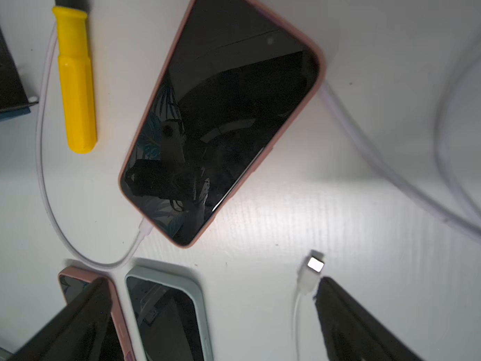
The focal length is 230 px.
end effector to the yellow-handled screwdriver at (75, 64) axial:
4.0 inches
lateral gap from the gripper to the pink-cased phone at (84, 275):
left by 5.3 inches
the yellow-handled screwdriver at (75, 64) L/R of the gripper:
left
lens-to-pink-cased phone at (84, 275) distance:
9.6 inches
the yellow-handled screwdriver at (75, 64) vertical alignment error from the tool axis, hand camera:
up by 2.7 inches
